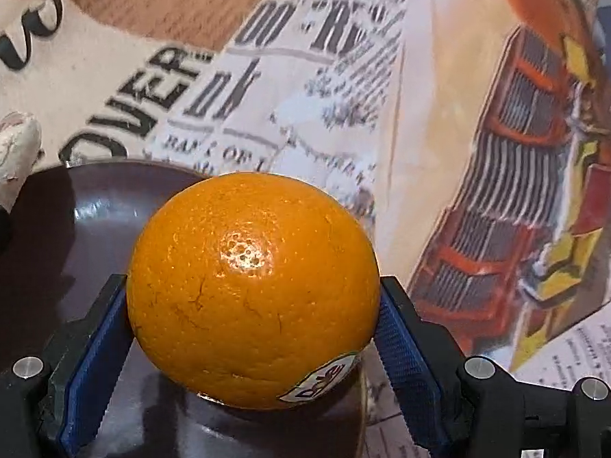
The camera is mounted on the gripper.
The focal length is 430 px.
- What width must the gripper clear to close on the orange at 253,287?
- about 6.1 centimeters
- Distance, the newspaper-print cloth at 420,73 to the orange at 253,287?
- about 19.9 centimeters
